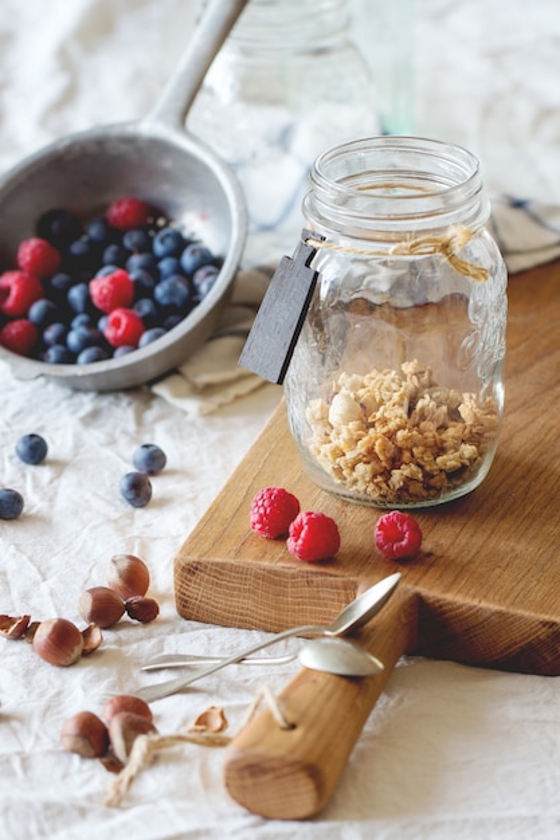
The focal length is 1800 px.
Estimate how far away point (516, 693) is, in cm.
61.9
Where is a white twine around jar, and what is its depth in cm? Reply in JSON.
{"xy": [421, 250], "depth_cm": 63.5}
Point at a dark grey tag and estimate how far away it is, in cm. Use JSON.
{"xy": [281, 314], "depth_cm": 65.1}
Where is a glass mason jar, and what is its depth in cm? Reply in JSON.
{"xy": [400, 325], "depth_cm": 66.4}
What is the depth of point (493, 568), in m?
0.638
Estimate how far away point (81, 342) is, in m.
0.807
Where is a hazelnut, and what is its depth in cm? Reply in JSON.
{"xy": [128, 733], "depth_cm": 59.1}
